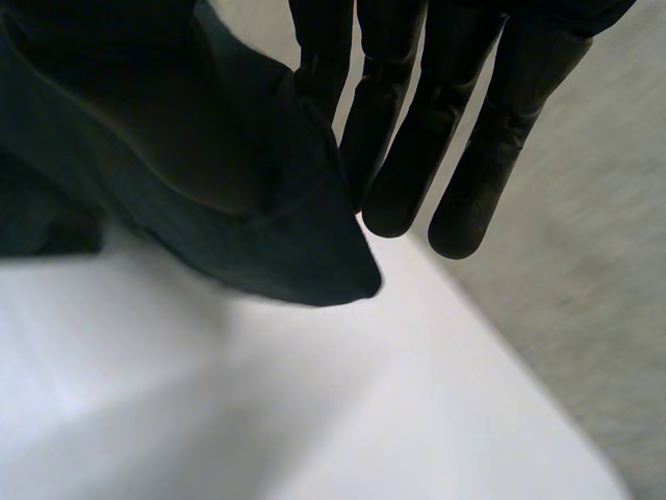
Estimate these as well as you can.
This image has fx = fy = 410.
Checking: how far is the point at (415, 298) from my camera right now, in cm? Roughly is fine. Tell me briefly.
The z-distance from the camera to the point at (415, 298) is 54 cm.

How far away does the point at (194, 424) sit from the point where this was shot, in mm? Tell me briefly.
The distance from the camera to the point at (194, 424) is 300 mm.

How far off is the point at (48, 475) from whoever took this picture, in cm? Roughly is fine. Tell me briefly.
Measured from the camera, the point at (48, 475) is 23 cm away.

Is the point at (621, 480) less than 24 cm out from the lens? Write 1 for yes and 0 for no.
0

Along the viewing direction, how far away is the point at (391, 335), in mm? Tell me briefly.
Relative to the camera, the point at (391, 335) sits at a depth of 470 mm.

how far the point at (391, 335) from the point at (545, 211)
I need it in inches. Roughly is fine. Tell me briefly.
The point at (391, 335) and the point at (545, 211) sit about 11 in from each other.

